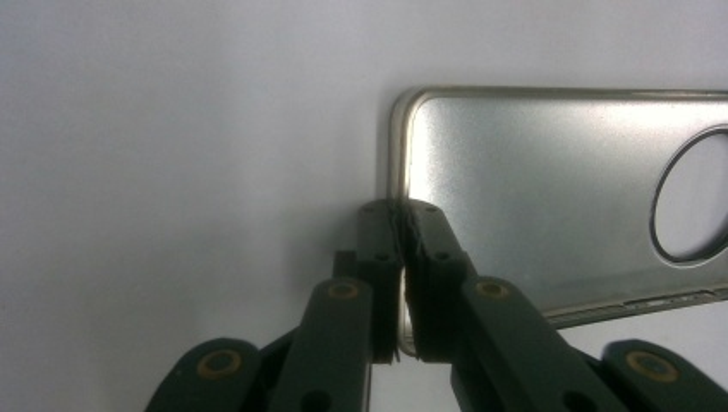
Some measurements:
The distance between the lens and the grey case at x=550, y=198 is 10.1 cm.
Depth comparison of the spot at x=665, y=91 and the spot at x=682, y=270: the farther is the spot at x=682, y=270.
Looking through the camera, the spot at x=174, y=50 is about 8.1 cm away.
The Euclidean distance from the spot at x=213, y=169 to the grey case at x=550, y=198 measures 8.8 cm.
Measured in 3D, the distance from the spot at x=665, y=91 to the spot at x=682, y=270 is 7.1 cm.
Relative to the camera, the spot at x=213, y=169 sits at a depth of 9.1 cm.
